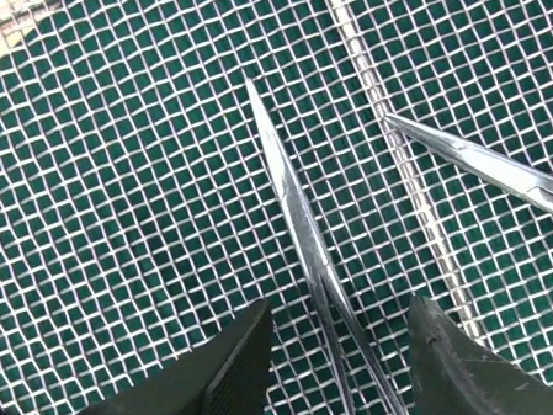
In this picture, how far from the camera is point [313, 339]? I'd estimate 6 inches.
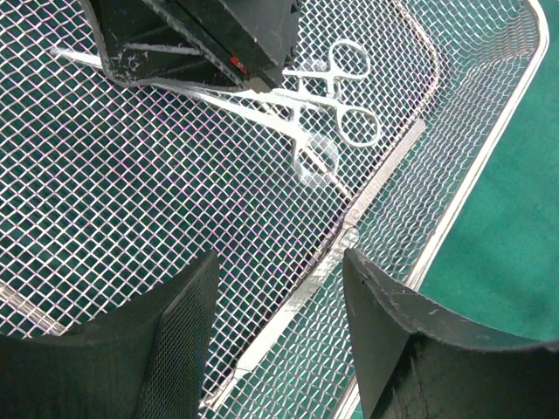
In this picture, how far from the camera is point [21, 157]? I'd estimate 7 inches.
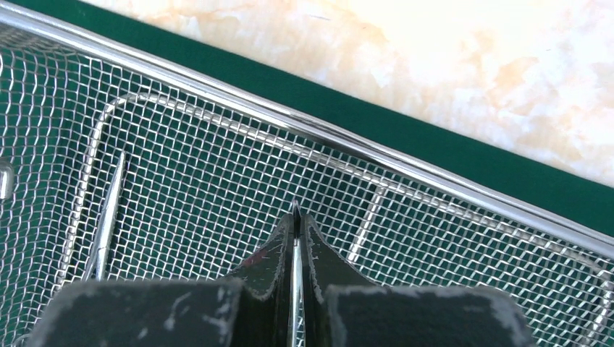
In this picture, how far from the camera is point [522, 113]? I'd estimate 6 inches.
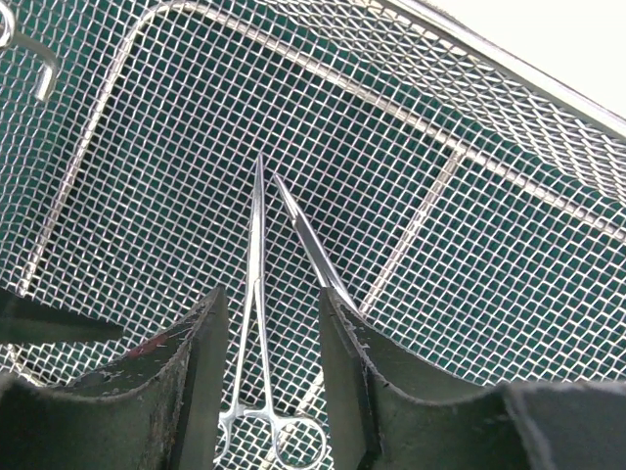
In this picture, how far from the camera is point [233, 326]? I'd estimate 8 inches.
